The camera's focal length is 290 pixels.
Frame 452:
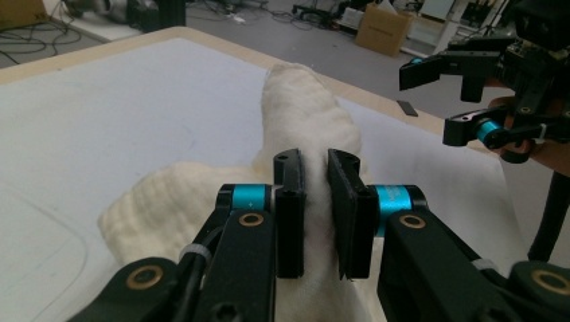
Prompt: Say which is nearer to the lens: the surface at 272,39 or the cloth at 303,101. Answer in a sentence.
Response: Checking the surface at 272,39 against the cloth at 303,101, the one with less depth is the cloth at 303,101.

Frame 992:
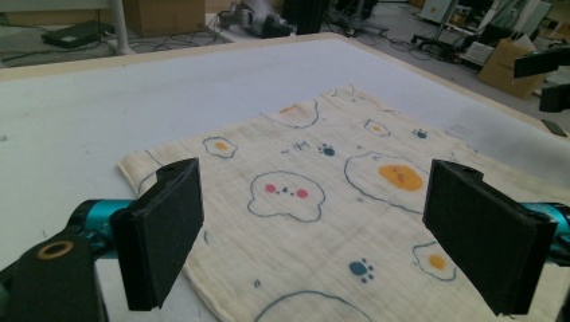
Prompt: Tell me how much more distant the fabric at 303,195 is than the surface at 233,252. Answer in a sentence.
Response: From the camera, the fabric at 303,195 is more distant than the surface at 233,252 by 4.7 centimetres.

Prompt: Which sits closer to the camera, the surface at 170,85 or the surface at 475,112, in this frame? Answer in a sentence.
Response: Of the surface at 475,112 and the surface at 170,85, the one nearer the lens is the surface at 170,85.

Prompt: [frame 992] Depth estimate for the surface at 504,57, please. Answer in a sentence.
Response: The distance from the camera to the surface at 504,57 is 246.8 centimetres.

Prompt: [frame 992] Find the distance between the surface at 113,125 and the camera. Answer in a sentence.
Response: The estimated depth of the surface at 113,125 from the camera is 24.1 centimetres.

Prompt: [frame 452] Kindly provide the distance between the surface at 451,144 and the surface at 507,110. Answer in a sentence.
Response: The surface at 451,144 and the surface at 507,110 are 6.6 centimetres apart.

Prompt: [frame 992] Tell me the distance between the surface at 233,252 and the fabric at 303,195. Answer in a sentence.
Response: Taking depth into account, the surface at 233,252 and the fabric at 303,195 are 7.0 centimetres apart.

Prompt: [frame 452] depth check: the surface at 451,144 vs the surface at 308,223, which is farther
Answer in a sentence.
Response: Looking at the surface at 451,144 and the surface at 308,223, the one further back is the surface at 451,144.

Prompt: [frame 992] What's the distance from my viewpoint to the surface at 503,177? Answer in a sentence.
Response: From the lens, the surface at 503,177 is about 28.4 centimetres away.

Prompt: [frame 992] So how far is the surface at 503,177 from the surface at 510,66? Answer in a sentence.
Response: The actual distance between the surface at 503,177 and the surface at 510,66 is close to 288.1 centimetres.

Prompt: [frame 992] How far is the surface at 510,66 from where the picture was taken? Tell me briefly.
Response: The depth of the surface at 510,66 is 246.0 centimetres.

